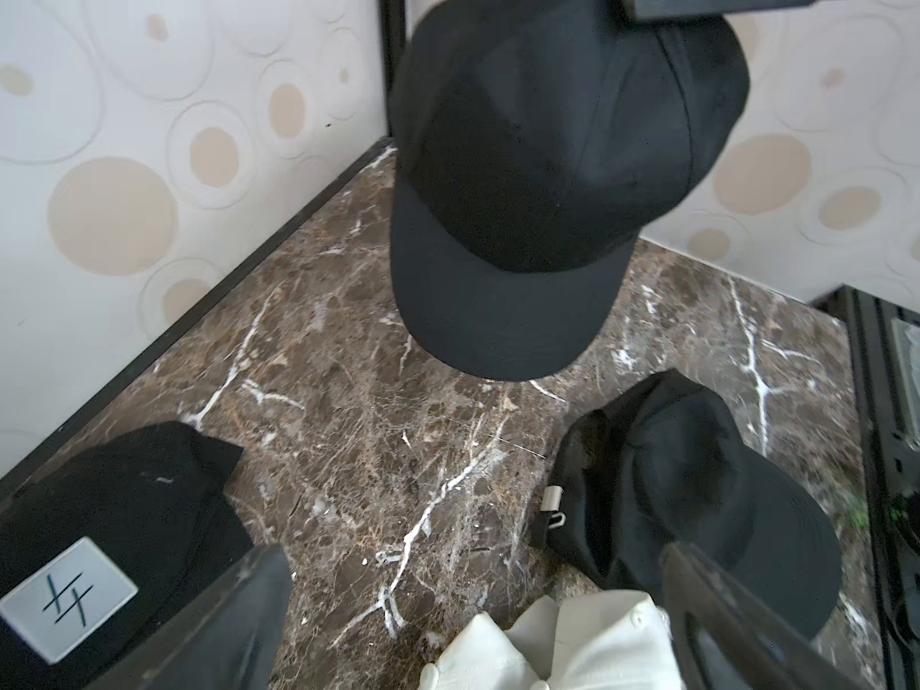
Sideways move to line up with the black cap at (659, 475), please. In cm, please. Round it. Leave out the unit. Count right as positive.
Answer:
15
Sideways move to line up with the tag at (69, 597), please. In cm, please. Round it. Leave out the unit. Positive means right.
Answer:
-25
Q: Based on the wrist camera image, which vertical direction must the end effector shift to point directly at the tag at (69, 597)?
Answer:
down
